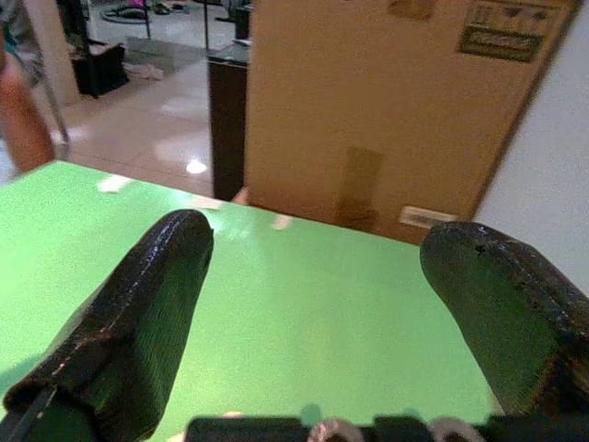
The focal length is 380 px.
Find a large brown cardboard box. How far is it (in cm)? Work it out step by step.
Position in the image: (385, 105)
Opposite edges: (248, 121), (515, 121)
Size in the image = 515 - 248 = 267 px
Actual size ~ 32.2 cm
Depth = focal length * actual size / size in the image = 380 * 32.2 / 267 = 45.8 cm
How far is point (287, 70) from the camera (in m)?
0.45
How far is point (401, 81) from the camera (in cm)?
42.6
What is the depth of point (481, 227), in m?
0.09
